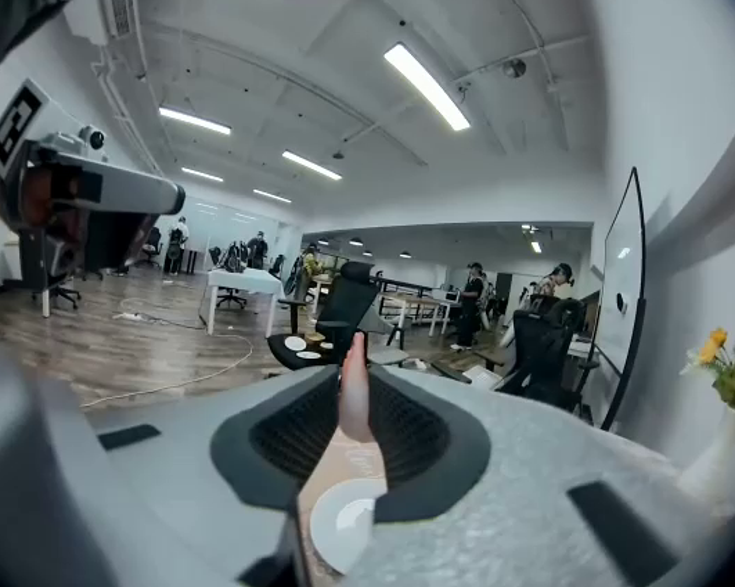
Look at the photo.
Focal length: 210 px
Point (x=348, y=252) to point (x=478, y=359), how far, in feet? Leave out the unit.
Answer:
12.7
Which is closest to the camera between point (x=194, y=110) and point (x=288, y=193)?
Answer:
point (x=194, y=110)
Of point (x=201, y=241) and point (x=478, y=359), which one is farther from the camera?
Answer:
point (x=201, y=241)
